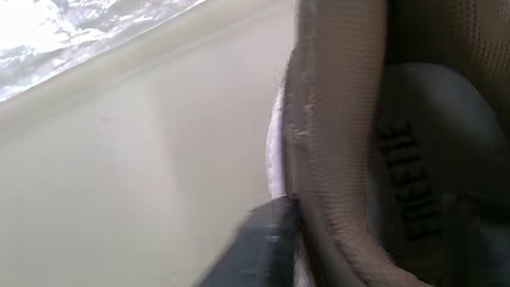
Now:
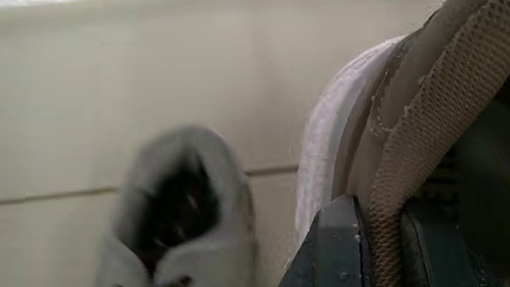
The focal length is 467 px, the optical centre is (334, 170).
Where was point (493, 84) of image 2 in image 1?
on the gripper
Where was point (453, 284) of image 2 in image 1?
on the gripper
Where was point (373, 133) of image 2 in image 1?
on the gripper
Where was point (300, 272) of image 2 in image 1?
on the gripper
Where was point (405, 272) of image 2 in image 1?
on the gripper
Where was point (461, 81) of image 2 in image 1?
on the gripper
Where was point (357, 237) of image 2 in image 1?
on the gripper
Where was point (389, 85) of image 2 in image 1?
on the gripper
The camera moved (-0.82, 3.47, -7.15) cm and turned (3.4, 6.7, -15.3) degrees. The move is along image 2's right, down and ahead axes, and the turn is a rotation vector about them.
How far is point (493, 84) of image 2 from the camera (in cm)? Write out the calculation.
Same point in image 1: it moves with the camera, so can't triangulate
Estimated depth: about 7.8 cm
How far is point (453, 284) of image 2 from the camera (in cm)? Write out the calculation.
Same point in image 1: it moves with the camera, so can't triangulate
Estimated depth: about 6.6 cm
